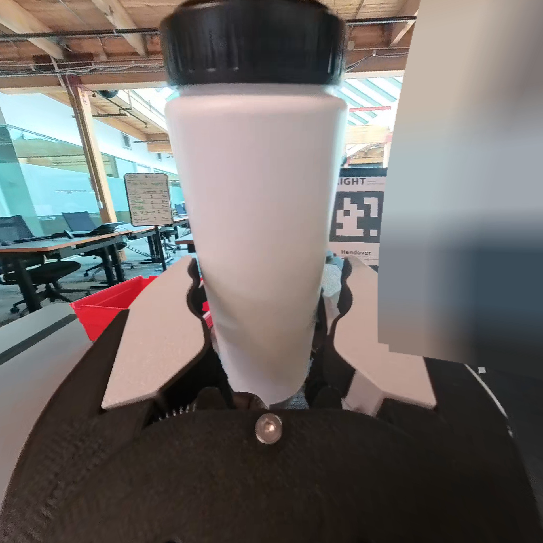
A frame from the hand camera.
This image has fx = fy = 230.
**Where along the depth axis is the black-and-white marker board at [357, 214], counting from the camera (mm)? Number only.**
657

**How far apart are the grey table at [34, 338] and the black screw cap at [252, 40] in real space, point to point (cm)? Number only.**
82.1

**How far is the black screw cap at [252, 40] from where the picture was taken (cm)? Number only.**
6.0

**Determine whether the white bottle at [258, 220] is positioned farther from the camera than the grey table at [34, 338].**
no

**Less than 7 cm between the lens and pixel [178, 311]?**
no

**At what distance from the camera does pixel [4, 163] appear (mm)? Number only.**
4073

